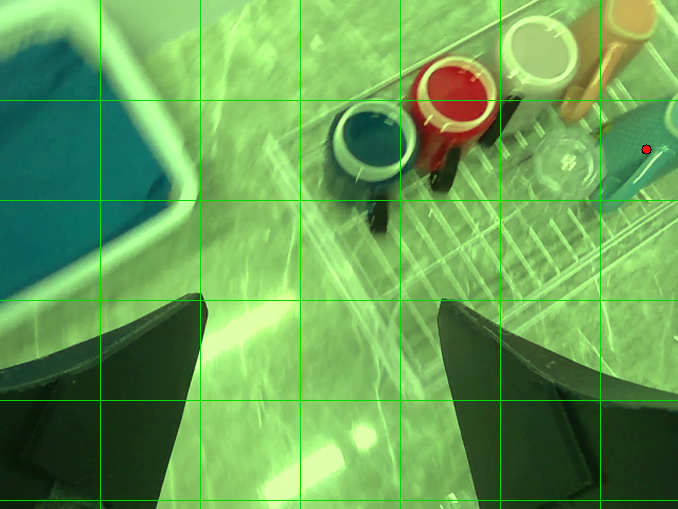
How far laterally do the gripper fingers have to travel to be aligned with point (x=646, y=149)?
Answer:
Right 0.294 metres.
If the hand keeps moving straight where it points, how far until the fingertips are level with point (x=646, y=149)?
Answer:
0.247 metres.
